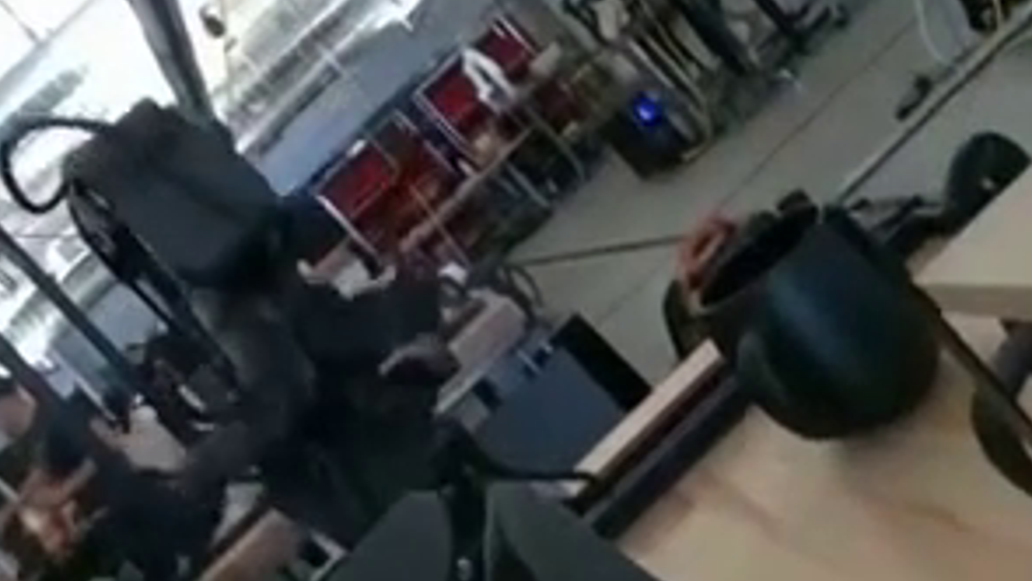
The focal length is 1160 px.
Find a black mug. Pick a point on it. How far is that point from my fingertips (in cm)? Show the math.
Where the fingertips would meet: at (466, 547), depth ≈ 10.9 cm
Black mug: at (830, 348), depth ≈ 58.4 cm
Forward = object depth - fingertip depth = 58.4 - 10.9 = 47.5 cm
Right of the fingertips ≈ 23.1 cm
Down from the fingertips ≈ -2.0 cm
Total distance = sqrt(forward^2 + right^2 + down^2) = sqrt(47.5^2 + 23.1^2 + (-2.0)^2) = 52.9 cm
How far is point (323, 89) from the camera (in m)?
5.052
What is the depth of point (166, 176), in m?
0.540
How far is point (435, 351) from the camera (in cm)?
60.1
